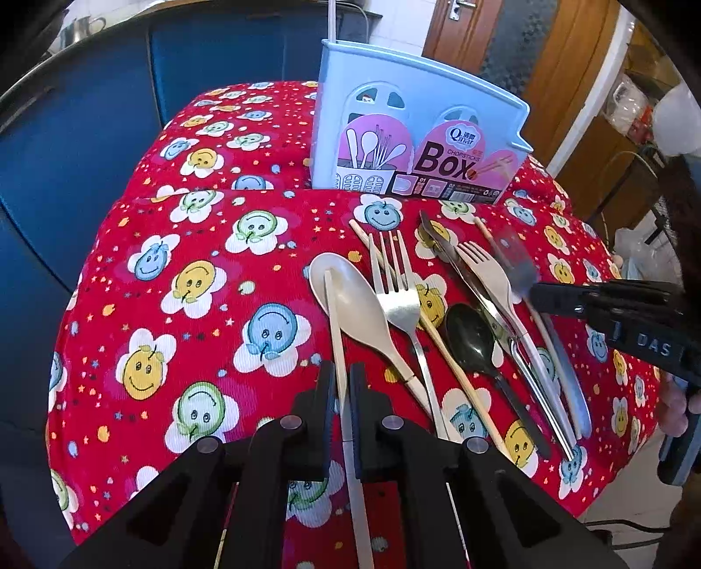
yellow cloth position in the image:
yellow cloth not found
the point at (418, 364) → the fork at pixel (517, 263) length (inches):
4.8
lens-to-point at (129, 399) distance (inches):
3.9
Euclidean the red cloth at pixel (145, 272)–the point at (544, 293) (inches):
10.0
